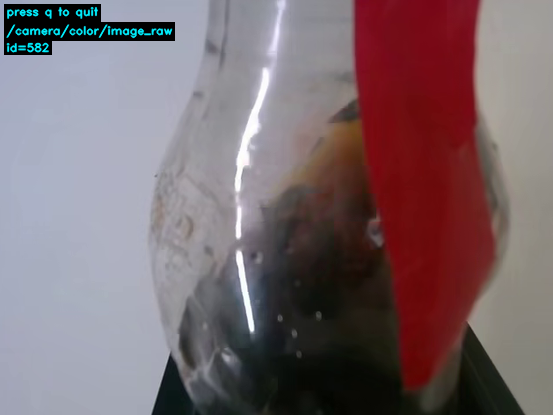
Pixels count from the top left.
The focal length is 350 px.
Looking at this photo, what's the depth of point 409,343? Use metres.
I'd estimate 0.093 metres.

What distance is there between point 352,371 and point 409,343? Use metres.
Approximately 0.039 metres.

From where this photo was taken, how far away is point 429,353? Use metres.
Approximately 0.086 metres.

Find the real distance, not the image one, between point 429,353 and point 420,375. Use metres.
Around 0.019 metres.

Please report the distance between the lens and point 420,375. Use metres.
That's 0.070 metres.

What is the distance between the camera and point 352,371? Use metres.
0.062 metres or so.

